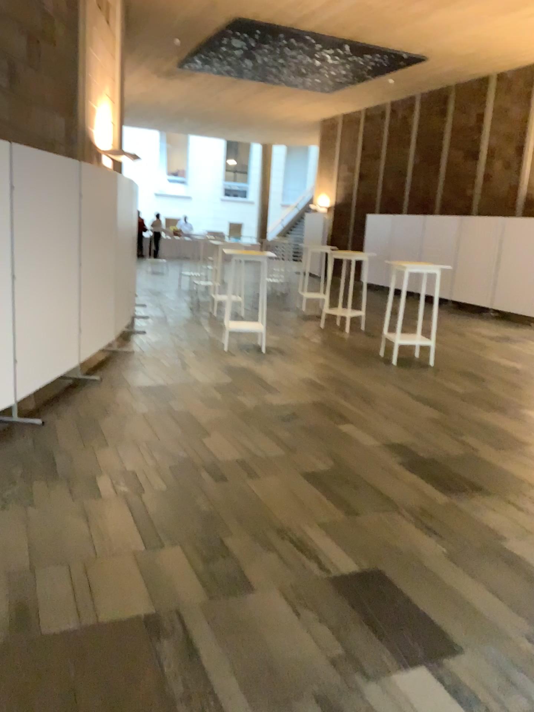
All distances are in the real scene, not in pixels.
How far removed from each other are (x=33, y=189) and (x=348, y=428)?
9.68 ft

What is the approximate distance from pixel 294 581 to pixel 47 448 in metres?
2.06

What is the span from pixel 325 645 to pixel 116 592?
0.88m

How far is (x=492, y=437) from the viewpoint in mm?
4645

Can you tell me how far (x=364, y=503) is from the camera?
342 cm

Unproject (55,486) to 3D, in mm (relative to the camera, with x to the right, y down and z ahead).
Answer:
(-1201, 751, 3348)

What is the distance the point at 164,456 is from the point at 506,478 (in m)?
2.25

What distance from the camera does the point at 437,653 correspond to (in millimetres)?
2217

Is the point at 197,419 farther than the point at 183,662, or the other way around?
the point at 197,419

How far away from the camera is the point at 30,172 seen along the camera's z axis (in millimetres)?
4191

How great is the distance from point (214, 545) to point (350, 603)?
2.38ft

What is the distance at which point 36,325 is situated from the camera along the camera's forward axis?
4473 mm

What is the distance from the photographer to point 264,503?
3.34m

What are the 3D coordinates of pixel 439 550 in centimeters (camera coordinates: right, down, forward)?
(85, 98, 294)

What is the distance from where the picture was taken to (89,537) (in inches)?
112

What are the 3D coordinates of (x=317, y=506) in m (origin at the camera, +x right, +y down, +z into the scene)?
(0.28, 0.86, 3.35)

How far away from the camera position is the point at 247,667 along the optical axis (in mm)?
2098

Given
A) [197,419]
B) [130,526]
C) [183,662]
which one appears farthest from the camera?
[197,419]

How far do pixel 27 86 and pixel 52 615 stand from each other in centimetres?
400

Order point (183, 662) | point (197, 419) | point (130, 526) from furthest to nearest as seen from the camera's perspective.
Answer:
1. point (197, 419)
2. point (130, 526)
3. point (183, 662)

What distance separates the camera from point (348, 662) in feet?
7.05
